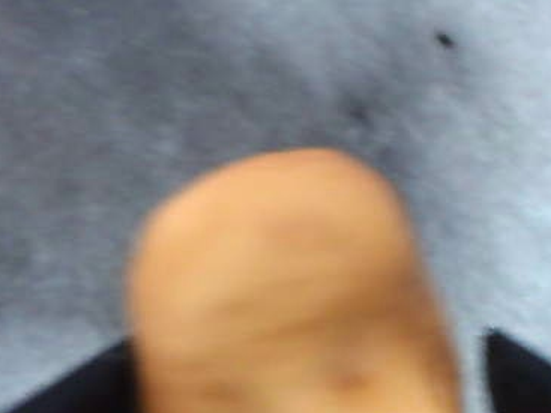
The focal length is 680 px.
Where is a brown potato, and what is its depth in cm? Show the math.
Location: (296, 358)
Endpoints: (143, 398), (451, 348)
Apparent size = √((451 − 143)² + (398 − 348)²) = 312 px
True size ≈ 4.9 cm
Distance from the camera = focal length × true size ÷ apparent size = 680 × 4.9 ÷ 312 = 10.7 cm
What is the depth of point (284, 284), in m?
0.098
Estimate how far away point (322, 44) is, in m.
0.146
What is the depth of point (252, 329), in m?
0.097
